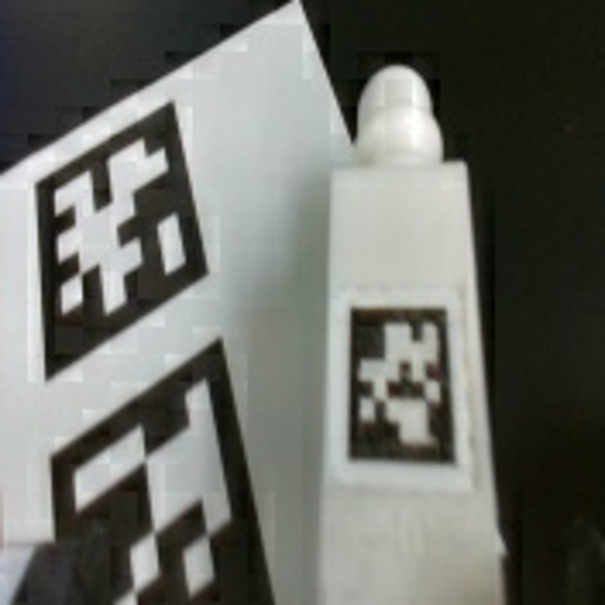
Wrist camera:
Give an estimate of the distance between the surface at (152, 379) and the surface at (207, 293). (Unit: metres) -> 0.020m
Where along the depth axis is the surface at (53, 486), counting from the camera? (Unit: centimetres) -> 14.1cm
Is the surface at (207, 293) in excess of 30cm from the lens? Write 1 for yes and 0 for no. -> 0
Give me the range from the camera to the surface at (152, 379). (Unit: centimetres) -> 14.8cm
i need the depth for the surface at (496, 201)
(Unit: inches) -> 6.1in
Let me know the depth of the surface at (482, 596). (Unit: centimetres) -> 8.9cm
